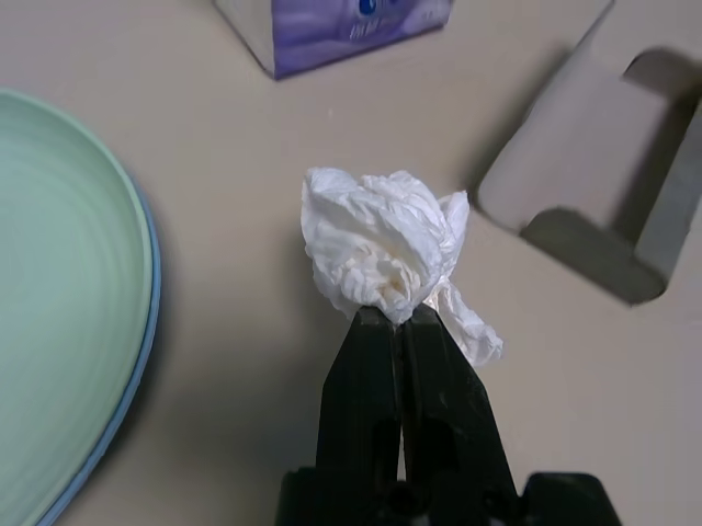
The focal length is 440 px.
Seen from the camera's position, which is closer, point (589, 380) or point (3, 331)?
point (3, 331)

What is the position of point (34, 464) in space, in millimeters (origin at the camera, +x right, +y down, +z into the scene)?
(-92, 58, 124)

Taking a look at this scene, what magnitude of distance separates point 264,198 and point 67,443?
114 millimetres

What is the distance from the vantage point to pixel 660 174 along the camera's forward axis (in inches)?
8.77

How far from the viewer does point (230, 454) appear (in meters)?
0.141

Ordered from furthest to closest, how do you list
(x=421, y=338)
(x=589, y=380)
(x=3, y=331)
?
1. (x=589, y=380)
2. (x=3, y=331)
3. (x=421, y=338)

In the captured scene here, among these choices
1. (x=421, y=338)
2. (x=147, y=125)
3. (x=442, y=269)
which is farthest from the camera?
(x=147, y=125)

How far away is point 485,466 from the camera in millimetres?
69

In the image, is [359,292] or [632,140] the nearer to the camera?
[359,292]

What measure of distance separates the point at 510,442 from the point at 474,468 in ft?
0.312

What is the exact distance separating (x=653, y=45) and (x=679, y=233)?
0.179m

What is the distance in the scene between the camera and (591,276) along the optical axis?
187 millimetres

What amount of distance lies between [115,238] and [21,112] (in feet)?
0.214

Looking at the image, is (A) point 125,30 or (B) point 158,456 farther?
(A) point 125,30

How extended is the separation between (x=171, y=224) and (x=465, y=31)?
21.2 centimetres

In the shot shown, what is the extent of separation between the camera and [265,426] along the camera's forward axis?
14.6 cm

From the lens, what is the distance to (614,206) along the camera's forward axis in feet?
0.686

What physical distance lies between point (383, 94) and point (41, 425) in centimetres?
20.5

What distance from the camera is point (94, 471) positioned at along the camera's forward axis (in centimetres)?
13.4

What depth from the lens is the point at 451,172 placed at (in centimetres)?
20.9

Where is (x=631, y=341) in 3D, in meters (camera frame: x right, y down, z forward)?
(0.115, 0.032, 0.176)

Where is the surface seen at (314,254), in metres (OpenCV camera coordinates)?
(-0.011, -0.003, 0.129)

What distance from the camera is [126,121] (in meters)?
0.204
